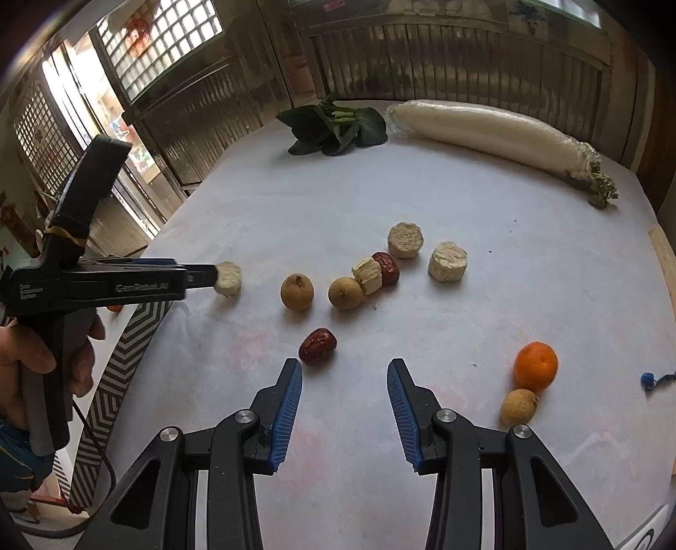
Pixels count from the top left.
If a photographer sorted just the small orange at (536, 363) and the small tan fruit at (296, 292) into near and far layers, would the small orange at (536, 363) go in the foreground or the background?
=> the foreground
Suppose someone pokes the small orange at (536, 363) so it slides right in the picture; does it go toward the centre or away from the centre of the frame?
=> away from the centre
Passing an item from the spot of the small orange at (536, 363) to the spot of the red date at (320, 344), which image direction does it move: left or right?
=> left
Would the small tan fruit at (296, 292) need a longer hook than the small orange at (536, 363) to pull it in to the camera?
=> yes
